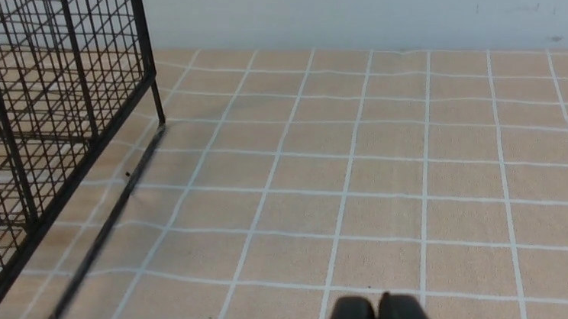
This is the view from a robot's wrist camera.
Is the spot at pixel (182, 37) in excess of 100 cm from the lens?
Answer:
No.
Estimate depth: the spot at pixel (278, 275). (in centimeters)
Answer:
40.3 cm.
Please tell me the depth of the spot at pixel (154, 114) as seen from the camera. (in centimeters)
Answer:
57.8 cm.
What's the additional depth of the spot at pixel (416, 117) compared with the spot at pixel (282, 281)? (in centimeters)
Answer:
14.9 cm.
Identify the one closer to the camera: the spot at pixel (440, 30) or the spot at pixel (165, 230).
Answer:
The spot at pixel (165, 230).
